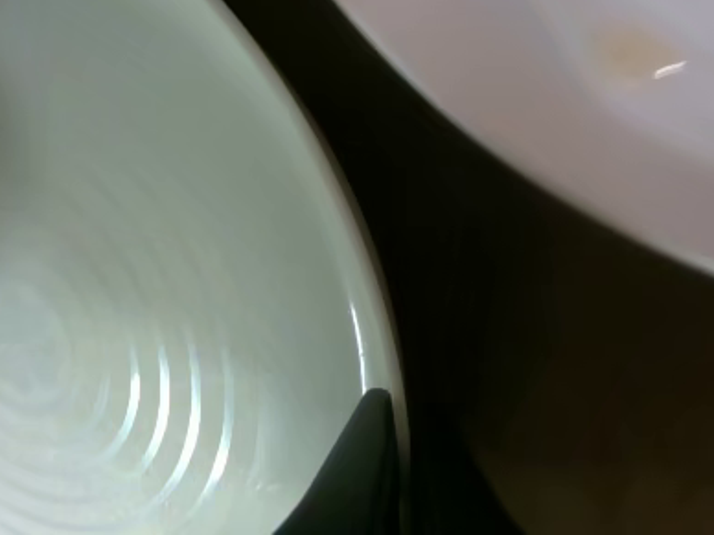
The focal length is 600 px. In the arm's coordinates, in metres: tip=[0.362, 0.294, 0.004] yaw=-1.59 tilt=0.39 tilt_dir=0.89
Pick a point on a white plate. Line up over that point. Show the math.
White plate: at (105, 361)
Going straight down, the gripper lands at: (425, 380)
Error right in the image ≈ -0.070 m
Error up in the image ≈ -0.006 m, after correcting for the viewing angle (in raw pixels, the point is above the landing spot)
Image right, in the arm's axes = (cos(yaw), sin(yaw)) = (cos(-1.59), sin(-1.59)) = (-0.019, -1.000)
Image up, in the arm's axes = (-sin(yaw), cos(yaw)) = (1.000, -0.019)
Move = error right × image right + error up × image up = -0.070 × (-0.019, -1.000) + (-0.006) × (1.000, -0.019) = (-0.005, 0.070) m
Target = tip + move = (0.362, 0.294) + (-0.005, 0.070) = (0.357, 0.364) m
Distance to move = √((-0.005)² + 0.070²) = 0.070 m
Already lined up (within 0.02 m)? 0.070 ≥ 0.02, so no
